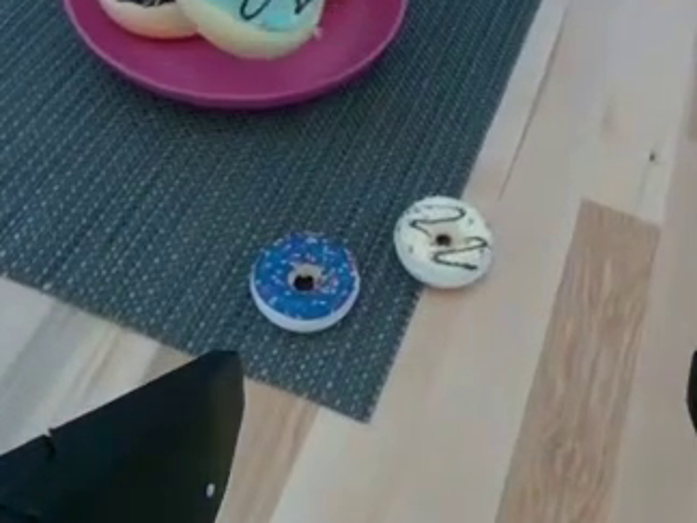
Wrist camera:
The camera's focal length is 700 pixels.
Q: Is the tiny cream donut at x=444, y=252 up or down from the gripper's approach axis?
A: down
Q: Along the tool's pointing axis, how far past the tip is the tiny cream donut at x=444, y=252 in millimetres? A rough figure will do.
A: 221 mm
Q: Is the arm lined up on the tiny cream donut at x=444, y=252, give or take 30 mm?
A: no
